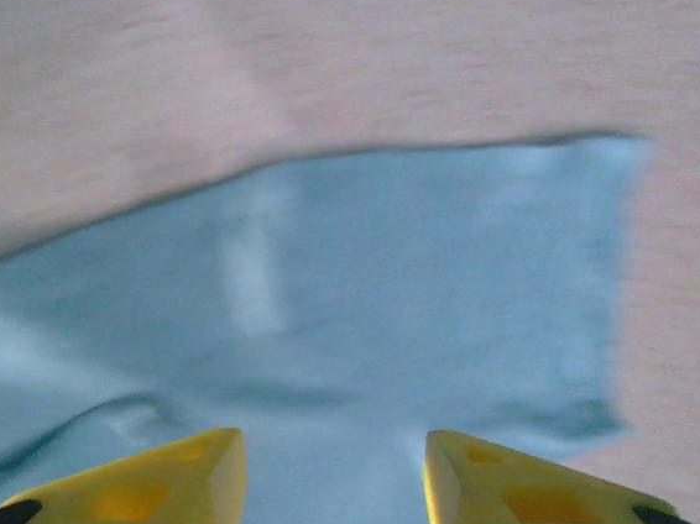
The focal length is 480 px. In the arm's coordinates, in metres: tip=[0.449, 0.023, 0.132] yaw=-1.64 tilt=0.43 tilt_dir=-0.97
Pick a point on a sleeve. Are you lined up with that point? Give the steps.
Sleeve: pixel (366, 315)
Spot straight below the gripper: (239, 303)
Offset right in the picture ≈ 0.058 m
Offset up in the picture ≈ -0.010 m
Picture right, in the arm's axes = (cos(yaw), sin(yaw)) = (cos(-1.64), sin(-1.64)) = (-0.069, -0.998)
Picture up, in the arm's axes = (-sin(yaw), cos(yaw)) = (0.998, -0.069)
Move = offset right × picture right + offset up × picture up = 0.058 × (-0.069, -0.998) + (-0.010) × (0.998, -0.069) = (-0.014, -0.057) m
Goal = tip + move = (0.449, 0.023) + (-0.014, -0.057) = (0.435, -0.034) m
Distance to move = √((-0.014)² + (-0.057)²) = 0.059 m
Lined up (within 0.02 m)? 0.059 ≥ 0.02, so no
